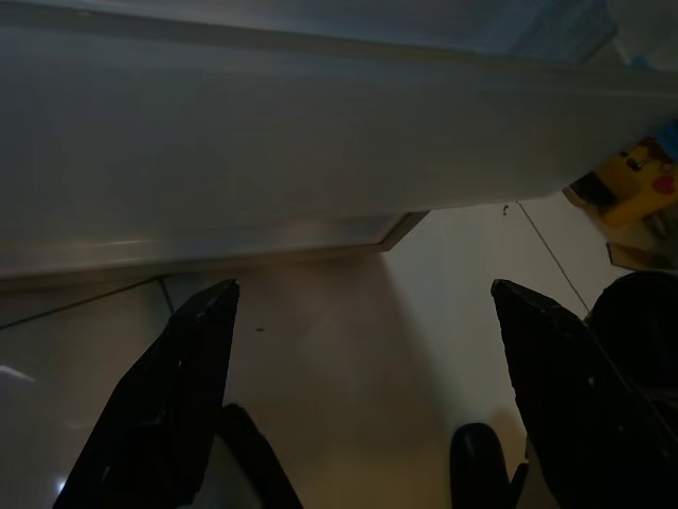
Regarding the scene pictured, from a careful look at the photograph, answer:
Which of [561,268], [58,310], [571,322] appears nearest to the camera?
[571,322]

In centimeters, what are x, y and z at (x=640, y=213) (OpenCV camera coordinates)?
(57.7, -7.7, 83.2)

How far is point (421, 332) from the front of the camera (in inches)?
24.61

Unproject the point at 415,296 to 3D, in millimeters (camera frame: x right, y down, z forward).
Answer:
(110, 64, 648)

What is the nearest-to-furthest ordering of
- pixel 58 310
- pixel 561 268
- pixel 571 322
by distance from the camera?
pixel 571 322
pixel 58 310
pixel 561 268

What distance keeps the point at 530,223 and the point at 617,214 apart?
0.206 m

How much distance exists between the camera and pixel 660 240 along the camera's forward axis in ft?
2.957

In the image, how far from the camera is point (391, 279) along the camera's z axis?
0.644m

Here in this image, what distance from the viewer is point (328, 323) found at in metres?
0.577

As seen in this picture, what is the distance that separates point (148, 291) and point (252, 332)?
130mm

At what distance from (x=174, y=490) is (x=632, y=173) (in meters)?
0.951

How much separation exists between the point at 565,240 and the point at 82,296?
793 millimetres

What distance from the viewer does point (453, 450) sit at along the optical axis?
569 mm

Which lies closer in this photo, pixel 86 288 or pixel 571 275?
pixel 86 288

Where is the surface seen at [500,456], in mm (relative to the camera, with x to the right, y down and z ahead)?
(212, 273, 578)

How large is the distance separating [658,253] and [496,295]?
3.218 feet

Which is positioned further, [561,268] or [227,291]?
[561,268]

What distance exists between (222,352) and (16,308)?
477mm

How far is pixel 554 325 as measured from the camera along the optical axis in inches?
3.29

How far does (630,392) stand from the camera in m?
0.068

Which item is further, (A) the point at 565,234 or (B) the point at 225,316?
(A) the point at 565,234

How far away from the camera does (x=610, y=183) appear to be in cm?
85.2

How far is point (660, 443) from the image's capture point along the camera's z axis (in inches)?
2.44
